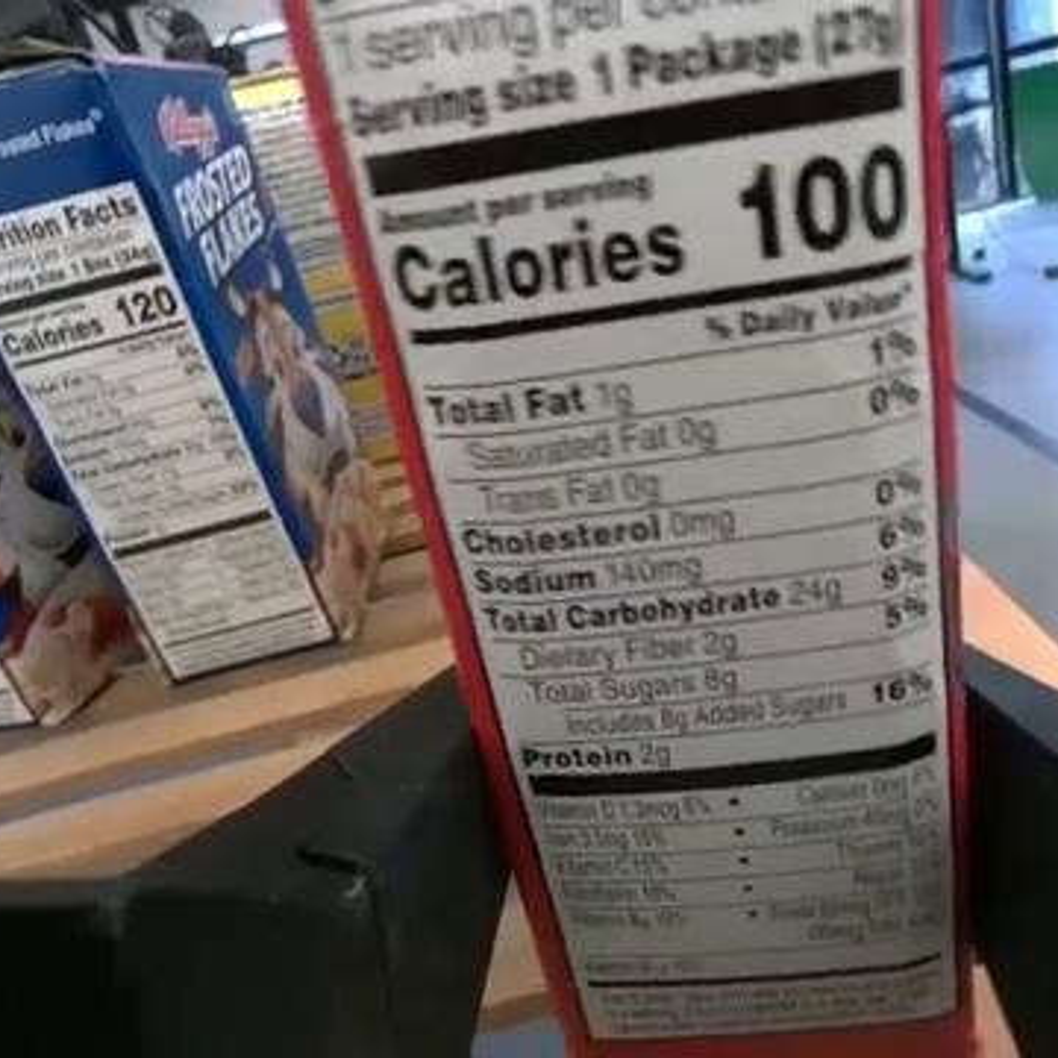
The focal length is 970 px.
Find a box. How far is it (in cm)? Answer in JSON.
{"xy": [80, 166], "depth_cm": 16.4}
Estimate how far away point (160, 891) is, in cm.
3.9
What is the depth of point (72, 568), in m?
0.21
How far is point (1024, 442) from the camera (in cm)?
269.5
